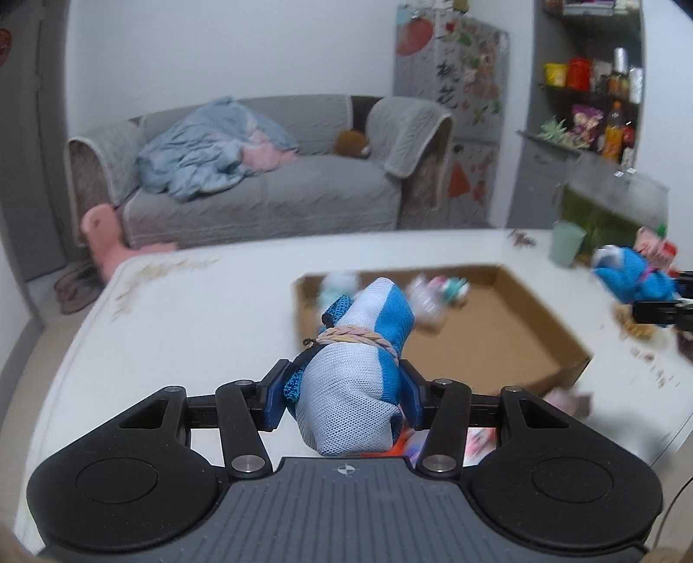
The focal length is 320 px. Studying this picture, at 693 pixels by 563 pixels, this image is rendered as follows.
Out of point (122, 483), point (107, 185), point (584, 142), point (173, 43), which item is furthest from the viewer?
point (173, 43)

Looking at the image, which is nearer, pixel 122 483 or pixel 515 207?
pixel 122 483

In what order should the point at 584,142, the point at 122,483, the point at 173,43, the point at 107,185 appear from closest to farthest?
the point at 122,483 → the point at 107,185 → the point at 584,142 → the point at 173,43

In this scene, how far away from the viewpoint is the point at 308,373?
0.416 ft

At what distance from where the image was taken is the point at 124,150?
3.533ft

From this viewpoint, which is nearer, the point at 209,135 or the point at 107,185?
the point at 107,185

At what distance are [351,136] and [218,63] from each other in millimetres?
879

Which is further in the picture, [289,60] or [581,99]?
[289,60]

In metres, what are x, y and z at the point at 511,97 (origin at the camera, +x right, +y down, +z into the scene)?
(0.920, -1.097, 1.388)

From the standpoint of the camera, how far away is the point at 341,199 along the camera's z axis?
1.277 metres

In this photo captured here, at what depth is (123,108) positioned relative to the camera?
128.5 centimetres

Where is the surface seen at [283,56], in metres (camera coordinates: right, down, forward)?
(-0.349, -1.331, 1.431)

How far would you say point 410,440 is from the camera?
0.247m

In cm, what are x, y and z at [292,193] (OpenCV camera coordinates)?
(-21.4, -39.9, 122.8)

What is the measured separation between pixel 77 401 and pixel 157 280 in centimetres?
27.0

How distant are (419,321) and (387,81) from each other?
72.85 inches

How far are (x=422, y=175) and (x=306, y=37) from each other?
1.084 meters

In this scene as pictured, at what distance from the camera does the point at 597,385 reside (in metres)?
0.328

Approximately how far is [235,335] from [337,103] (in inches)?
64.06

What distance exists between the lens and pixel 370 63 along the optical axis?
1.583 metres

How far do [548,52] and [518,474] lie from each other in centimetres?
195.6

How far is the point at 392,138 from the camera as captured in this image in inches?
51.06

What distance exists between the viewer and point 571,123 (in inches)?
44.20
